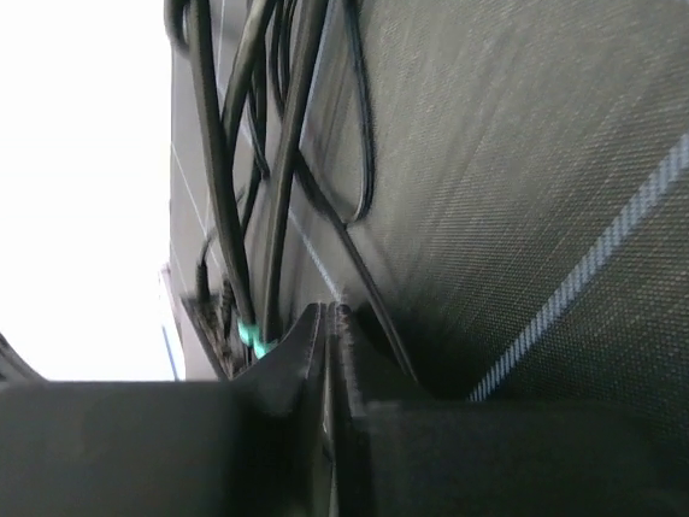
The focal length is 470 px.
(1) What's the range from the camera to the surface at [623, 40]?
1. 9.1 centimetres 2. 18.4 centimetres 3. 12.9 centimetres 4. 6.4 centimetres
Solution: 4
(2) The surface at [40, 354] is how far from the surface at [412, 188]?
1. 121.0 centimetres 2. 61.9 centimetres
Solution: 2
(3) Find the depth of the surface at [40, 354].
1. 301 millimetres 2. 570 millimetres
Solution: 2
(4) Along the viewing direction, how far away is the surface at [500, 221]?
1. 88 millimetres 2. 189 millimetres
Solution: 1
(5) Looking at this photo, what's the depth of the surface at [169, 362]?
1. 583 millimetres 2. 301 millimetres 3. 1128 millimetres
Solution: 1
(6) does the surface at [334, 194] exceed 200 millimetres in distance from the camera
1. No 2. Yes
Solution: 1
